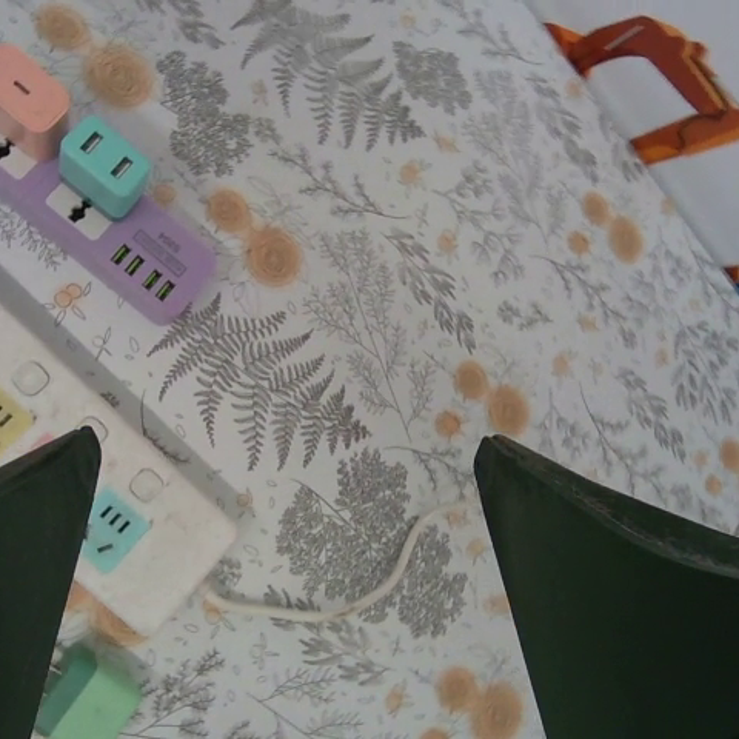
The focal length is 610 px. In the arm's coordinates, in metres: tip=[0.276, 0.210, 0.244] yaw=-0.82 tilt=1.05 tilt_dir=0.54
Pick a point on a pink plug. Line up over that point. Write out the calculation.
Pink plug: pixel (20, 93)
Going straight down, the gripper lands at: (160, 449)
Gap right in the picture: about -0.080 m
Gap up in the picture: about 0.168 m
Picture right, in the arm's axes = (cos(yaw), sin(yaw)) = (cos(-0.82), sin(-0.82)) = (0.682, -0.731)
Picture up, in the arm's axes = (-sin(yaw), cos(yaw)) = (0.731, 0.682)
Move = gap right * picture right + gap up * picture up = -0.080 * (0.682, -0.731) + 0.168 * (0.731, 0.682) = (0.068, 0.173) m
Target = tip + move = (0.276, 0.210) + (0.068, 0.173) = (0.344, 0.383) m
Distance to move = sqrt(0.068^2 + 0.173^2) = 0.186 m
Lined up already (within 0.02 m)? 0.186 >= 0.02, so no
